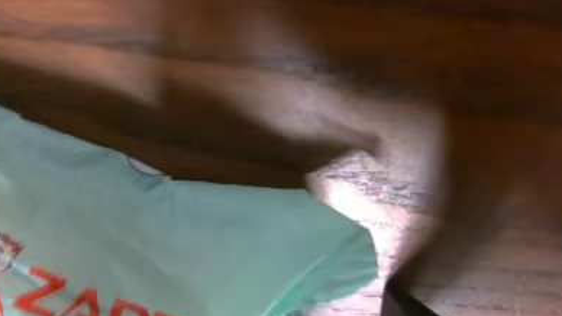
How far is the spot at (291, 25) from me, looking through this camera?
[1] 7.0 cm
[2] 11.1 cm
1
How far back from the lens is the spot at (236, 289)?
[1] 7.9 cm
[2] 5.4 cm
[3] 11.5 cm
1
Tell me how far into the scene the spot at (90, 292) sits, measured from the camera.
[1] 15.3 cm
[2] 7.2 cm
2
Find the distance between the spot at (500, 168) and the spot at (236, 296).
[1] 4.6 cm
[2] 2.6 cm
1
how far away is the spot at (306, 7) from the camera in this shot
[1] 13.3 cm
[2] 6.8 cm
2
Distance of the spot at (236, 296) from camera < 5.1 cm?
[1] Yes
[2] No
2
